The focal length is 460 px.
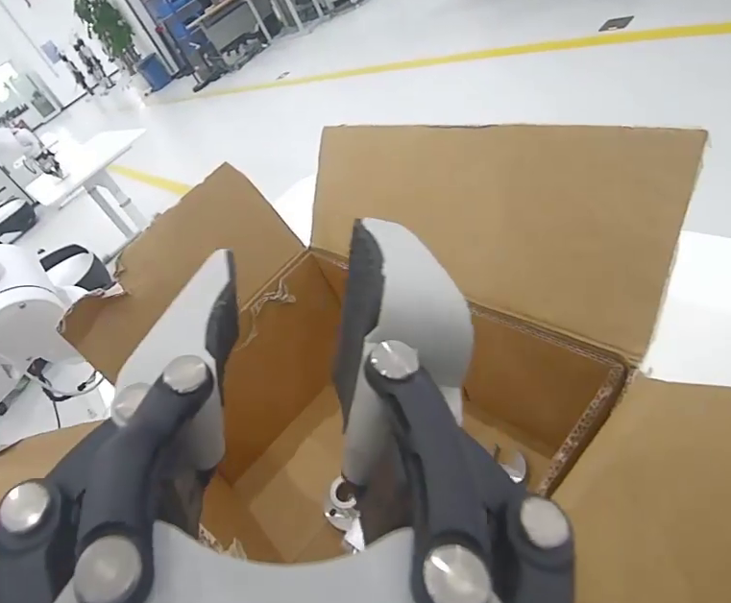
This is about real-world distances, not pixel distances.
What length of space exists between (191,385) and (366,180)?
34.5cm

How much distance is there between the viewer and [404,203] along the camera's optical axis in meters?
0.375

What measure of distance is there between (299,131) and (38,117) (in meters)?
5.284

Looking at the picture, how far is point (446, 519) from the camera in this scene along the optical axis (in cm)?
6.9

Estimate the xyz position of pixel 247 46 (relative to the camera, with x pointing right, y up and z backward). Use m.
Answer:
(-1.430, 3.042, -5.160)

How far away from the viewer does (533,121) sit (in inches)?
73.34

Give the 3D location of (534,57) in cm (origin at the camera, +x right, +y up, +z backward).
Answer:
(80.2, 116.1, -222.6)

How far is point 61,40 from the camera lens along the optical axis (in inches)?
230.12

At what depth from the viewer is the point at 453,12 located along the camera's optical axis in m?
3.145

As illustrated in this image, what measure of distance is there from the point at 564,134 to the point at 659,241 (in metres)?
0.081

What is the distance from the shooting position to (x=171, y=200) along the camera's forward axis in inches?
116.26

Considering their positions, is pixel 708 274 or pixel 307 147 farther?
pixel 307 147

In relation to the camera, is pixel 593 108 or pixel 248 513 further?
pixel 593 108

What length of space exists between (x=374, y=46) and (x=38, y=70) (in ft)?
17.446

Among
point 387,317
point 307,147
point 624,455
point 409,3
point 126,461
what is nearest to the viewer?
point 126,461

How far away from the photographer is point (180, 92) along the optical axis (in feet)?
17.643

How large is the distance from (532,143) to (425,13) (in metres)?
3.745

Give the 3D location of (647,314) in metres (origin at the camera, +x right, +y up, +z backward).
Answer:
(0.145, -0.007, -0.260)

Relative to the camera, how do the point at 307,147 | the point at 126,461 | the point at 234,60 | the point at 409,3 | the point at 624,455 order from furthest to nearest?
1. the point at 234,60
2. the point at 409,3
3. the point at 307,147
4. the point at 624,455
5. the point at 126,461

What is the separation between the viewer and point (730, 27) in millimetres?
1754

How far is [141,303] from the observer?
38.8 centimetres

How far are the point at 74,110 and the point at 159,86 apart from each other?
4.189ft

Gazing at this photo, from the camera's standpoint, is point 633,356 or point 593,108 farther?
point 593,108
